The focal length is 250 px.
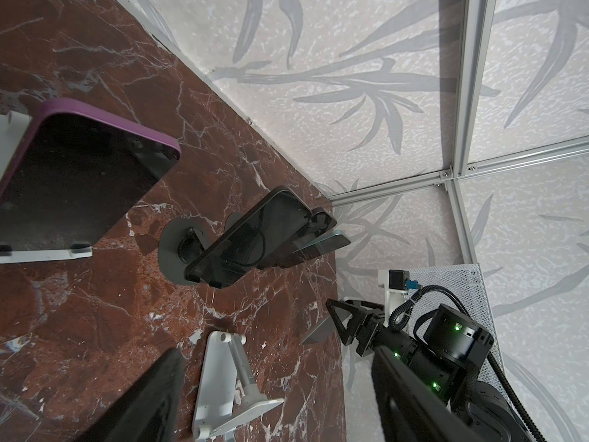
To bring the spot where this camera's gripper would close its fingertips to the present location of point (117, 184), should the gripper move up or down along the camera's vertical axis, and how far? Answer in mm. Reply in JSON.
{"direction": "up", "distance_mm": 73}

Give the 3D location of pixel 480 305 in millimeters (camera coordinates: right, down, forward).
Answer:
(418, 179, 591)

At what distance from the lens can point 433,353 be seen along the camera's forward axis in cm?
38.6

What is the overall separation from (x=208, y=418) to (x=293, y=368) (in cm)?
23.1

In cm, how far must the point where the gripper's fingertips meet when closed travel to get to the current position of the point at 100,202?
15.9

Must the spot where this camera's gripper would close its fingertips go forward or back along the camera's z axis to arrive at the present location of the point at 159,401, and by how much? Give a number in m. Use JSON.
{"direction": "back", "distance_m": 0.019}

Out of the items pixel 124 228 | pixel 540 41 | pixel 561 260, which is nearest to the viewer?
pixel 124 228

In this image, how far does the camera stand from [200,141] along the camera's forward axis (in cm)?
37.5

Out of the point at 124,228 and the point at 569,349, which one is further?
the point at 569,349

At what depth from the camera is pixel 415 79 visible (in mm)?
483

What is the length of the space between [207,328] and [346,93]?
0.47 meters

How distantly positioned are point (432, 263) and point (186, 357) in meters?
0.71

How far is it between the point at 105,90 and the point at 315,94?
1.178ft

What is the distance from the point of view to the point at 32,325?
184 millimetres

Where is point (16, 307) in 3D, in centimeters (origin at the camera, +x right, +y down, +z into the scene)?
(-21.7, 6.3, 17.8)

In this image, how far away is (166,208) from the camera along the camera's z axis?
0.31 m

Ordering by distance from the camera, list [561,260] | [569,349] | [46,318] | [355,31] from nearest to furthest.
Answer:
[46,318] < [355,31] < [569,349] < [561,260]

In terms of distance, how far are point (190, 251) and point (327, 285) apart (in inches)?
19.94

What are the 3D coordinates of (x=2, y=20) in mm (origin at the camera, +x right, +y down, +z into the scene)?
(-250, -160, 193)

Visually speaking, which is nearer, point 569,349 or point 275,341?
point 275,341

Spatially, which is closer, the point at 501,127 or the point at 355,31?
the point at 355,31

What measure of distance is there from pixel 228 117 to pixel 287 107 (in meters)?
0.14

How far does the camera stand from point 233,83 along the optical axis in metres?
0.46

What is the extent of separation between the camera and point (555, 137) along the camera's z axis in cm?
65.8

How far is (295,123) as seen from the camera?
0.57 metres

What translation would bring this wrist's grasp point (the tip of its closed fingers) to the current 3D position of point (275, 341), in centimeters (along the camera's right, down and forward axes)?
(-3.1, 16.2, 37.6)

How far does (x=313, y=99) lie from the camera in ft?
1.68
